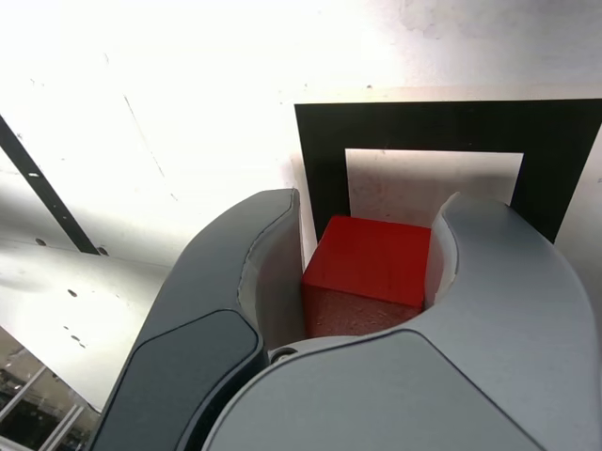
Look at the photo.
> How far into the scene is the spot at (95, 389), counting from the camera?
55.0 centimetres
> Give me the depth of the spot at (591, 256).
13.9 centimetres
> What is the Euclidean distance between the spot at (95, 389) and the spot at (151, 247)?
44.7 centimetres
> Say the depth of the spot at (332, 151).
14.6 centimetres
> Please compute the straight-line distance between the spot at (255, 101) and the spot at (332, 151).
3.6 centimetres
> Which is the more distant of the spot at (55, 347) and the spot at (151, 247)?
the spot at (55, 347)
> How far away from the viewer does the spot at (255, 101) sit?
14.2 centimetres
